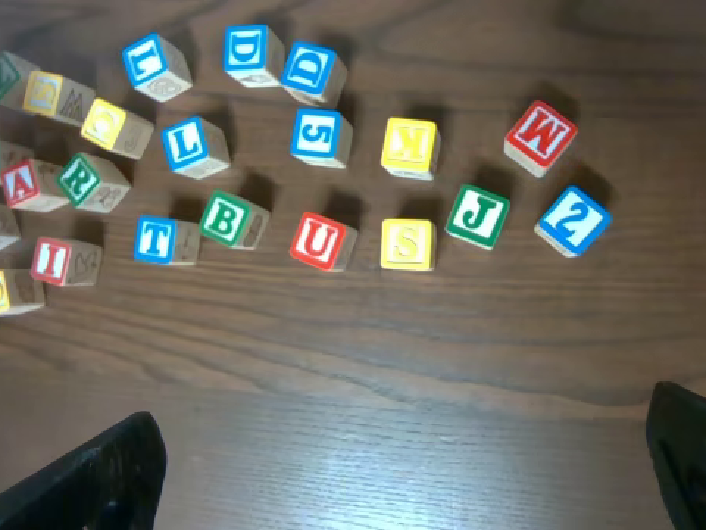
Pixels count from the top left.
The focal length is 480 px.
**Question:** Which vertical way does the arm shift, in its camera's picture, to aim straight at the yellow cube at <106, 117>?
**Answer:** Move up in the image.

**Question:** How much approach distance remains between the fingertips and the yellow cube at <106, 117>, in cm?
**Answer:** Approximately 27.3 cm.

**Question:** How far forward, along the gripper's axis, is the yellow-topped end cube at <408, 255> from the tips of the jaws, in cm?
**Answer:** Roughly 19.1 cm.

**Question:** Would the green cube at <478, 211> remain out ahead of the end effector after it moves 10 cm forward? (yes/no)
**Answer:** yes

**Question:** Tell me if the tool tip is pointed at the green cube at <478, 211> with no more than 2 cm of miss. (yes/no)
**Answer:** no

**Question:** How far apart sideways are the gripper tips and the yellow cube at <106, 117>, and in what direction, in cm?
**Answer:** Just about 20.0 cm left.

